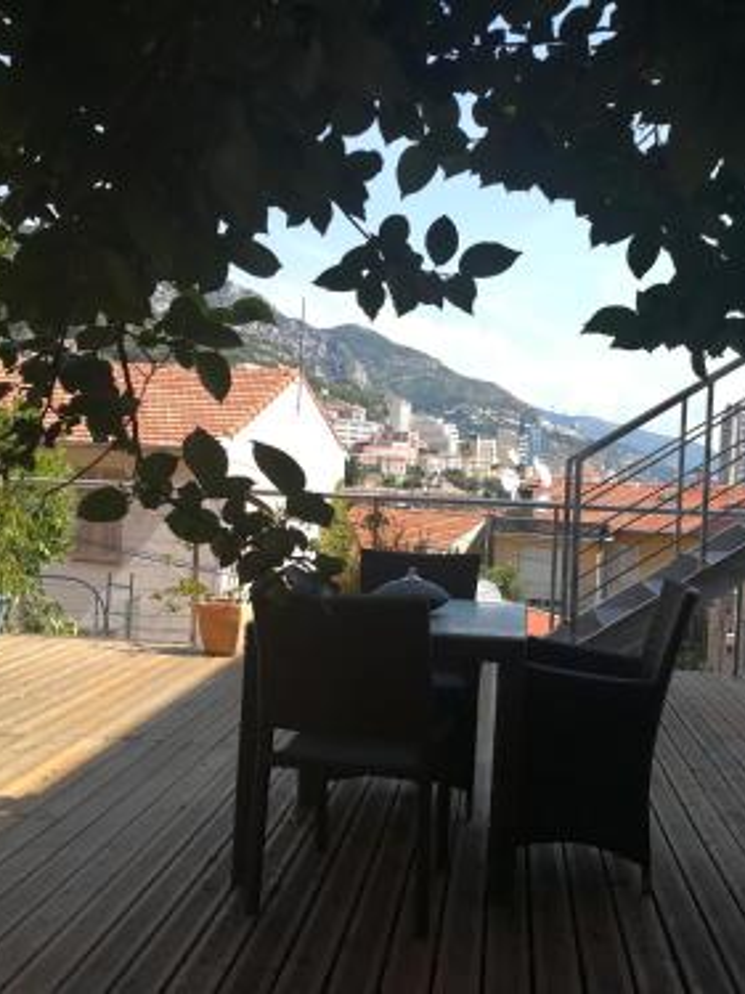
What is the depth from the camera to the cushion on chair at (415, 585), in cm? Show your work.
Edges: (380, 584), (450, 599)
Actual size across the view ≈ 24.3 cm
Size in the image = √((450 − 380)² + (599 − 584)²) = 72 px
Focal length ≈ 1040 px
Distance = focal length × actual size / size in the image = 1040 × 24.3 / 72 = 351.0 cm
